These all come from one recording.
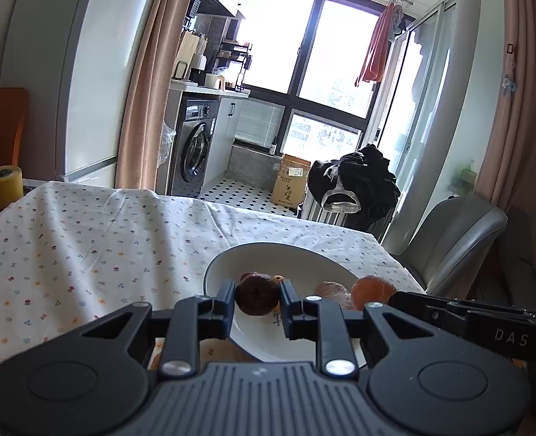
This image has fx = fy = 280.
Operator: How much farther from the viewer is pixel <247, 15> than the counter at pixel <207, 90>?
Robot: about 48.0 centimeters
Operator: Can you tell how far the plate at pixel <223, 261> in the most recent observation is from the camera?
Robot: about 31.7 centimeters
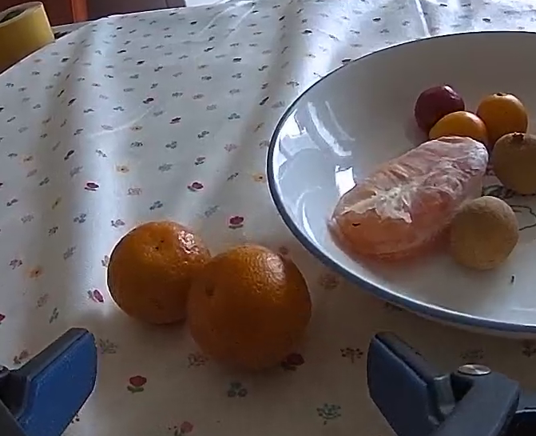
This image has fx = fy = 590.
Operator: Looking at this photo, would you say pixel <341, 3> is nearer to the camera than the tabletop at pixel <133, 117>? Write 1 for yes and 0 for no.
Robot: 0
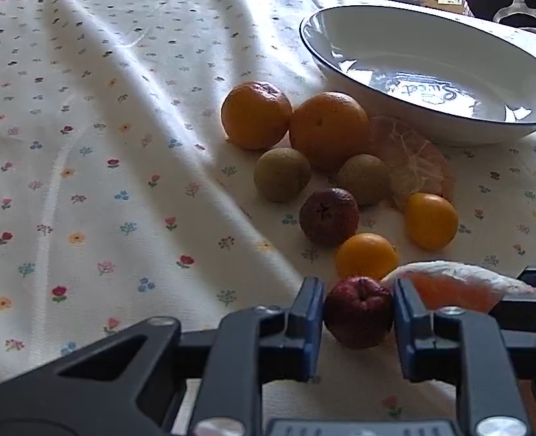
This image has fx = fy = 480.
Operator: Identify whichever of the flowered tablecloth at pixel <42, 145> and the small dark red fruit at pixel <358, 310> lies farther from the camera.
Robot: the flowered tablecloth
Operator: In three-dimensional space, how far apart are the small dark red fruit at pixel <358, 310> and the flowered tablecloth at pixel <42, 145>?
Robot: about 21.0 centimeters
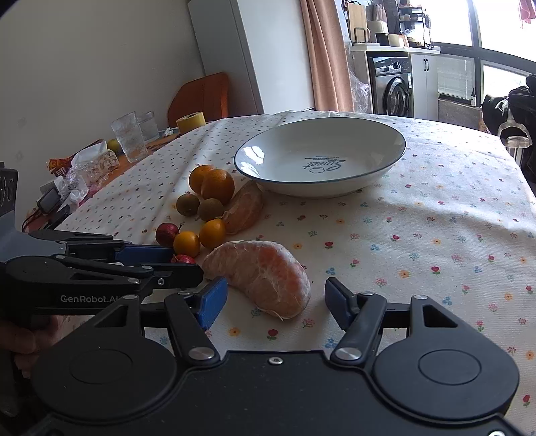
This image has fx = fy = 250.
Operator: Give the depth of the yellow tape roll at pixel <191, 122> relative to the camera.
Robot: about 62.8 centimeters
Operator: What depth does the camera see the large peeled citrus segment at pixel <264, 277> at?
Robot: about 16.9 centimeters
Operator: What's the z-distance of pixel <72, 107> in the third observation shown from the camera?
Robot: about 28.6 centimeters
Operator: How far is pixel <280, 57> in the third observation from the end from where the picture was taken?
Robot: about 41.0 centimeters
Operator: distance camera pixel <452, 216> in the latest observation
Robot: about 19.1 centimeters
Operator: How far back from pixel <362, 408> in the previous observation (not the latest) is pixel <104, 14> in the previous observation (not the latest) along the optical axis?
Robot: about 27.2 centimeters
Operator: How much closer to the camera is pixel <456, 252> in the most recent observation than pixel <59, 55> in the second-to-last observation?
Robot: 18.8 centimeters
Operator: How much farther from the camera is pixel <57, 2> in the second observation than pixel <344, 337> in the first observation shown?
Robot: 95.2 centimeters
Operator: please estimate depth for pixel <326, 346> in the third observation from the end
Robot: about 20.7 centimeters
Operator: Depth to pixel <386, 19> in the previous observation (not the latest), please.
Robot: about 39.0 centimeters
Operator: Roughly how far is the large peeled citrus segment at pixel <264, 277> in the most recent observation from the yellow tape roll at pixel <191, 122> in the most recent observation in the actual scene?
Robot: about 59.7 centimeters
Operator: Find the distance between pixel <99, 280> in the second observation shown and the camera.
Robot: about 24.8 centimeters
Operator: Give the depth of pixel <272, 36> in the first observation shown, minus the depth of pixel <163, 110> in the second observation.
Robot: 210.4 centimeters
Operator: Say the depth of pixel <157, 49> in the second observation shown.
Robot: about 48.1 centimeters
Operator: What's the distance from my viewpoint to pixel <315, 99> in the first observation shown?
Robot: about 263.7 centimeters
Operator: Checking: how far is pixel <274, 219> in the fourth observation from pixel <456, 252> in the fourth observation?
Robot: about 17.0 centimeters
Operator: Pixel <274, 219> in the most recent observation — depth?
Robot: about 24.5 centimeters
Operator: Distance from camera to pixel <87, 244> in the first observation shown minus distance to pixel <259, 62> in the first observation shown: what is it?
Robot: about -230.8 centimeters
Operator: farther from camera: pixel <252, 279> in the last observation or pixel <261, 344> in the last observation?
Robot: pixel <252, 279> in the last observation
